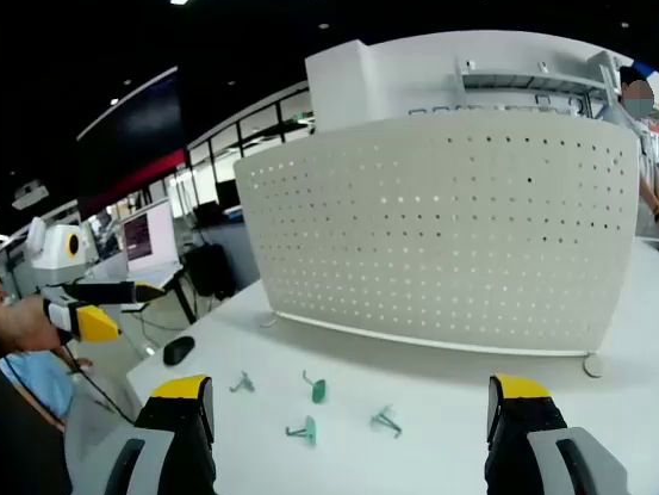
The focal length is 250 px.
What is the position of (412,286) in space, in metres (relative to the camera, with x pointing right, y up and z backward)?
(0.131, -0.061, -0.378)

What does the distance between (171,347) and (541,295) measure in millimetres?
727

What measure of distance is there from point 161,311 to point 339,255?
301.3cm

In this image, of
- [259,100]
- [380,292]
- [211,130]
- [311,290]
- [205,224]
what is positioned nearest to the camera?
[380,292]

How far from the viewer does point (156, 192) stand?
14.888ft

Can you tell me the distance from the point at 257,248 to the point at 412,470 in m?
0.50

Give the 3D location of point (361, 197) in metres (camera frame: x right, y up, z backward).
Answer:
(0.047, 0.075, -0.371)

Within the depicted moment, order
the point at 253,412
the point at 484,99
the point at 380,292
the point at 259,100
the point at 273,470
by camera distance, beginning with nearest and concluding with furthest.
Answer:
the point at 273,470 → the point at 253,412 → the point at 380,292 → the point at 484,99 → the point at 259,100

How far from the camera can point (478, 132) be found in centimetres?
25.0

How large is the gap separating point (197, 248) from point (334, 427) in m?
2.77

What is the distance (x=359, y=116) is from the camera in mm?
2467

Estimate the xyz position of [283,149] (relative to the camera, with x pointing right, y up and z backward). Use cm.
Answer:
(-8.3, 17.1, -41.5)

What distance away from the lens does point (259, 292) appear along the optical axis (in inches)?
29.21

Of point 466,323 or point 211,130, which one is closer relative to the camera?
point 466,323

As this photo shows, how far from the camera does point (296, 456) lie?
0.790 feet

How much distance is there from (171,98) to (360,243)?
702 mm

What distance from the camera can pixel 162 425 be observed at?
0.181ft

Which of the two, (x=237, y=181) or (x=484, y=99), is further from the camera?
(x=484, y=99)

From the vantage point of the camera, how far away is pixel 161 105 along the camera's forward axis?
0.55m

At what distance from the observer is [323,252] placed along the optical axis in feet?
1.47

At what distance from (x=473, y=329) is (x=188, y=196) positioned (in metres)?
6.21

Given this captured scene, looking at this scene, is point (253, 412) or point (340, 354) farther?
point (340, 354)

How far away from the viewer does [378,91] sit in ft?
7.90
